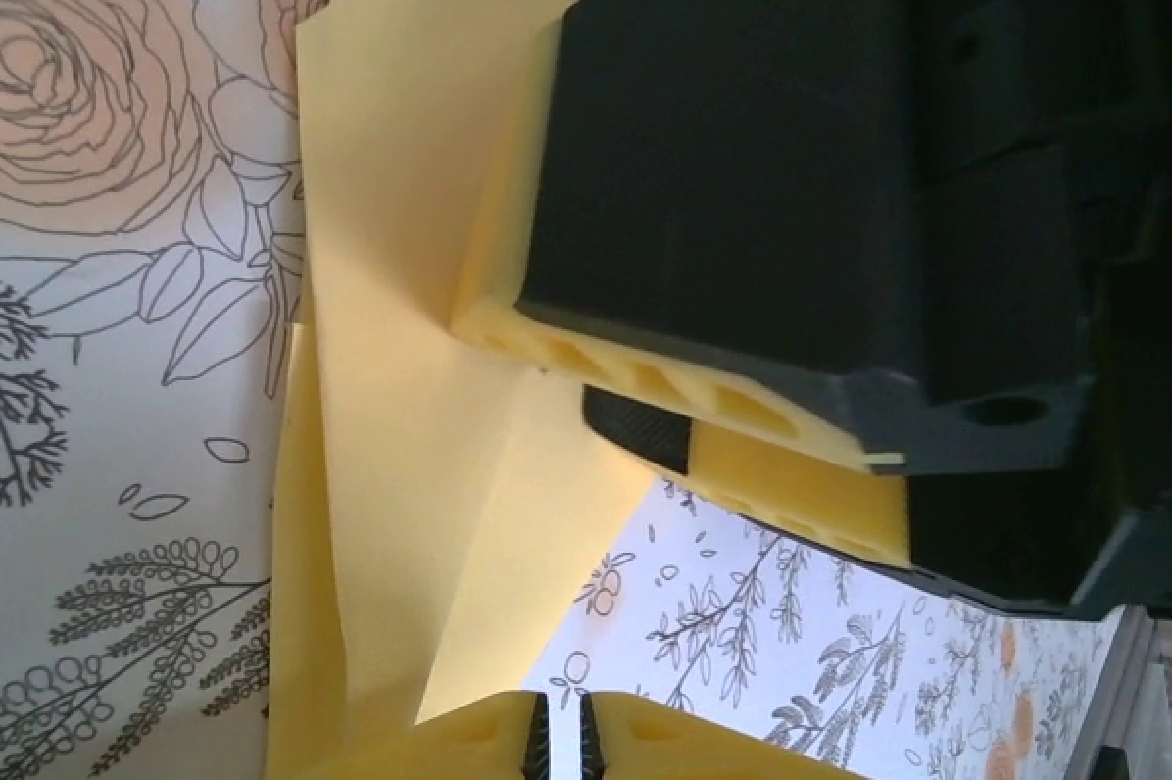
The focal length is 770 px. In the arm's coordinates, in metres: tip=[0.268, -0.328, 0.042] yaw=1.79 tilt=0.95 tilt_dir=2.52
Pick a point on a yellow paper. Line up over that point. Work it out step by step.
Yellow paper: pixel (451, 492)
Where the gripper would land: (436, 695)
Offset right in the image ~ 0.001 m
Offset up in the image ~ 0.029 m
Image right, in the arm's axes = (cos(yaw), sin(yaw)) = (cos(1.79), sin(1.79)) = (-0.217, 0.976)
Image up, in the arm's axes = (-sin(yaw), cos(yaw)) = (-0.976, -0.217)
Move = offset right * image right + offset up * image up = 0.001 * (-0.217, 0.976) + 0.029 * (-0.976, -0.217) = (-0.029, -0.005) m
Target = tip + move = (0.268, -0.328) + (-0.029, -0.005) = (0.239, -0.333) m
Length of the move = sqrt((-0.029)**2 + (-0.005)**2) = 0.029 m
Lined up already (within 0.02 m)? 0.029 >= 0.02, so no
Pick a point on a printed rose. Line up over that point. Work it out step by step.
Printed rose: pixel (63, 81)
Where the gripper would land: (436, 695)
Offset right in the image ~ -0.052 m
Offset up in the image ~ 0.073 m
Image right, in the arm's axes = (cos(yaw), sin(yaw)) = (cos(1.79), sin(1.79)) = (-0.217, 0.976)
Image up, in the arm's axes = (-sin(yaw), cos(yaw)) = (-0.976, -0.217)
Move = offset right * image right + offset up * image up = -0.052 * (-0.217, 0.976) + 0.073 * (-0.976, -0.217) = (-0.060, -0.067) m
Target = tip + move = (0.268, -0.328) + (-0.060, -0.067) = (0.208, -0.395) m
Length of the move = sqrt((-0.060)**2 + (-0.067)**2) = 0.090 m
Lined up already (within 0.02 m)? 0.090 >= 0.02, so no
